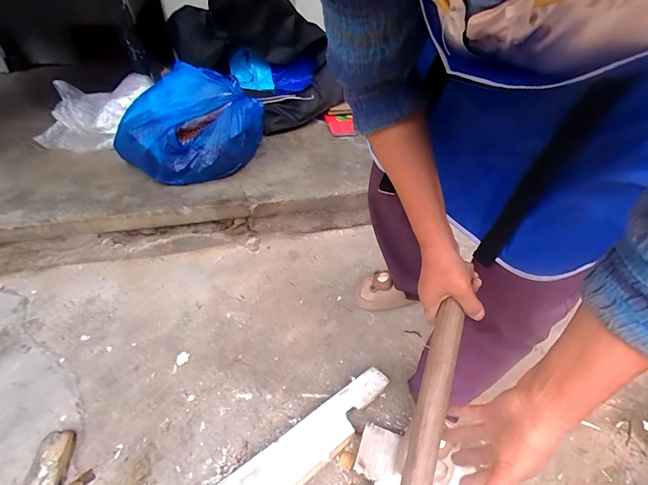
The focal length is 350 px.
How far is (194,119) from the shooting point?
101.0 centimetres

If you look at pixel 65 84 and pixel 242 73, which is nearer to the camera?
pixel 65 84

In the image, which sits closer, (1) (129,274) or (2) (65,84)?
(1) (129,274)

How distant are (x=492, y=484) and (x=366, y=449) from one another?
41.5 cm

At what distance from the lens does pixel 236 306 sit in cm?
96.3

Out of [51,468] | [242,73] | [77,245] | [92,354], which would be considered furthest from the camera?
[242,73]

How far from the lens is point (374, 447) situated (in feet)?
2.298

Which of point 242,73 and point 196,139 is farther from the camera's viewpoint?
point 242,73

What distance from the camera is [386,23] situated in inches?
12.11

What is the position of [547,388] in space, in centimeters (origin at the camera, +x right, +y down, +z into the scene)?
(20.7, 13.5, 32.2)

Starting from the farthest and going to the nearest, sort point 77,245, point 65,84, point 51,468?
point 65,84, point 77,245, point 51,468

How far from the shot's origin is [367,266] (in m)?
1.078

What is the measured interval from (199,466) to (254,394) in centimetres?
16.7

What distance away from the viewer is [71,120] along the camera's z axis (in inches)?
45.23

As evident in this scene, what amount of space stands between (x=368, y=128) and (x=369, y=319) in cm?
66.9

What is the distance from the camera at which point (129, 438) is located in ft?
2.365

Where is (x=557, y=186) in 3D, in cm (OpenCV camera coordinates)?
(27.4, -6.6, 41.0)

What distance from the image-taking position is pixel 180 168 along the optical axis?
3.390 ft

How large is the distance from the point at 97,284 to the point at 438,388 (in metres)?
0.987

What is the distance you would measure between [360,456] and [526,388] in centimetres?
46.2

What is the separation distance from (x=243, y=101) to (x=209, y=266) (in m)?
0.497

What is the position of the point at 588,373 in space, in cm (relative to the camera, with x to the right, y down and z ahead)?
(22.6, 11.2, 29.9)

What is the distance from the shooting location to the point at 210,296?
987mm
